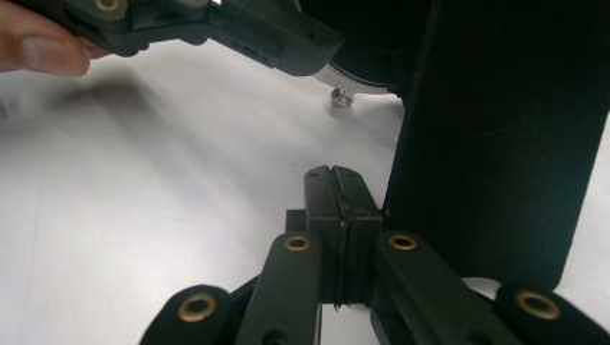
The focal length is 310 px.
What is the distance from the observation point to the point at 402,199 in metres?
0.085

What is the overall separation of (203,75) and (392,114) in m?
0.117

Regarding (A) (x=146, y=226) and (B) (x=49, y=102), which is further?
(B) (x=49, y=102)

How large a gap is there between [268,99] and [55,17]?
0.332 feet

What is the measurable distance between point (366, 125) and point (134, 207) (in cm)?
11.9

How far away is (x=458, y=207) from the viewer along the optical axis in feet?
0.305

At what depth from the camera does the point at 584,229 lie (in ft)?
0.405

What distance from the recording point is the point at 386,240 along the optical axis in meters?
0.067

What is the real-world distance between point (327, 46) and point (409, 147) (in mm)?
41

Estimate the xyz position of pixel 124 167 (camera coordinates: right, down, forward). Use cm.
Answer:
(-9.1, -0.2, 15.8)

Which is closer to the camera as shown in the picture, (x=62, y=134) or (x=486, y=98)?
(x=486, y=98)

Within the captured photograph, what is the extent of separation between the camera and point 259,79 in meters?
0.189

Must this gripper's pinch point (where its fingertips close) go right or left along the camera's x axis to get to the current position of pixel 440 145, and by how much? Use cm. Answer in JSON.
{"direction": "right", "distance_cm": 3.4}

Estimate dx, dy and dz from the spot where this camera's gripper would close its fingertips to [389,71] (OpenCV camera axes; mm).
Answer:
(27, -49, 19)

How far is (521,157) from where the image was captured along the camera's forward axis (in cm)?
9.9

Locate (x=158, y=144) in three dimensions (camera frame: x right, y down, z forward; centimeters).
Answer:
(-7.7, -1.5, 16.5)

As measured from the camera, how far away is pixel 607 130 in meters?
0.151

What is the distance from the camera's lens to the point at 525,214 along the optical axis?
10.5 cm

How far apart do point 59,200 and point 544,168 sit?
0.202 meters

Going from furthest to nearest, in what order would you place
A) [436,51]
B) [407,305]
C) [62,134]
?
[62,134], [436,51], [407,305]

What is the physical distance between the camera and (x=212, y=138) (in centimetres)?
16.5

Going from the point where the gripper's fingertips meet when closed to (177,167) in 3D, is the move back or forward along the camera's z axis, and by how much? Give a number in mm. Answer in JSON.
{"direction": "forward", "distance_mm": 43}

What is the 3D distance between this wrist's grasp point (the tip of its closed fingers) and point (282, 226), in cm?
3.2

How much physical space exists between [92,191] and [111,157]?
21mm

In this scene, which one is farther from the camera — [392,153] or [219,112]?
[219,112]

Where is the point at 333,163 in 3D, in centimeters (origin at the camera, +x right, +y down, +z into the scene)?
(1.4, -0.4, 15.1)

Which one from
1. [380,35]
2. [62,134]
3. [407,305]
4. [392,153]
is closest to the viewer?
[407,305]
